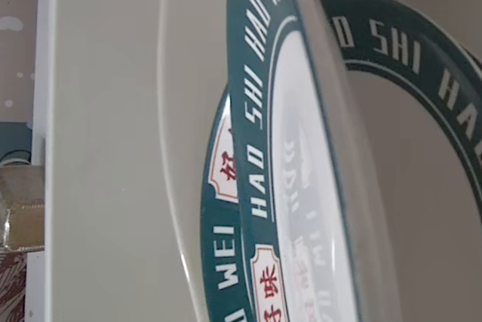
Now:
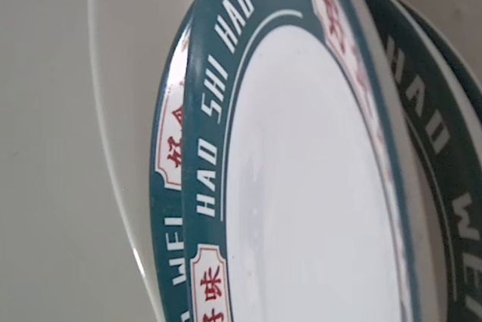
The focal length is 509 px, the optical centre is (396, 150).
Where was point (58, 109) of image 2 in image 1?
[126, 123]
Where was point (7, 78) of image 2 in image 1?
[85, 92]
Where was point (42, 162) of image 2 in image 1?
[109, 169]
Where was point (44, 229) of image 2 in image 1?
[106, 231]
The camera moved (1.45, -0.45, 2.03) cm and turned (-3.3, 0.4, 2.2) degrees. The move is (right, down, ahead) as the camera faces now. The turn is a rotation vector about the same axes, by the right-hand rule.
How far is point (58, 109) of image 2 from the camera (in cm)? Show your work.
Match in image 1: (126, 123)
Lens distortion: small
Without the rotation = (126, 123) rotated by (3.3, -0.4, -2.2) degrees = (119, 104)
Parallax in x = 119 - 58 = 61 px
Pixels from centre = 119 - 396 = -277 px
Depth = (focal length * move right - pixels from centre * move ahead) / parallax = (509 * 1.45 - (-277) * 2.03) / 61 = (738.05 - (-562.31)) / 61 = 1300.36 / 61 = 21.3 cm
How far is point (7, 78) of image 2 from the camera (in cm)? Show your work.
Match in image 1: (85, 92)
Lens distortion: small
Without the rotation = (85, 92) rotated by (3.3, -0.4, -2.2) degrees = (75, 74)
Parallax in x = 75 - 7 = 68 px
Pixels from centre = 75 - 396 = -321 px
Depth = (focal length * move right - pixels from centre * move ahead) / parallax = (509 * 1.45 - (-321) * 2.03) / 68 = (738.05 - (-651.63)) / 68 = 1389.68 / 68 = 20.4 cm
